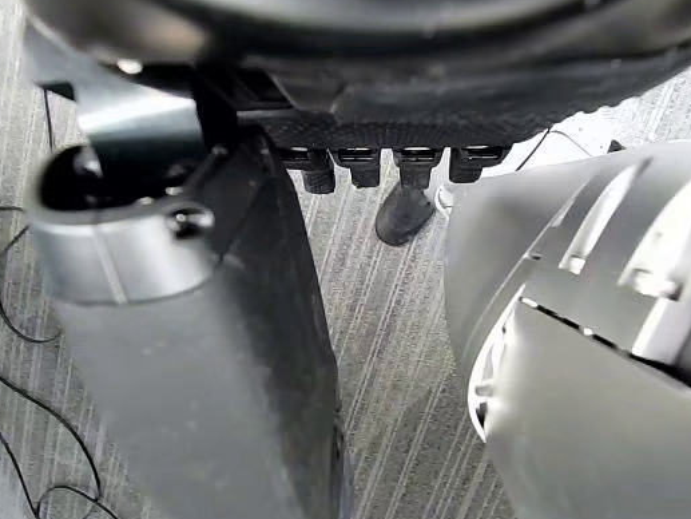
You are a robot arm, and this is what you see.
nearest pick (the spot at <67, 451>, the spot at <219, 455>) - the spot at <219, 455>
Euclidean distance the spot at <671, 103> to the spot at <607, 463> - 26.8 inches
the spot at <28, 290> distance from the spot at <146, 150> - 34.8 inches
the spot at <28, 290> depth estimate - 29.9 inches
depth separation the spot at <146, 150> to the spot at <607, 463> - 1.0 inches
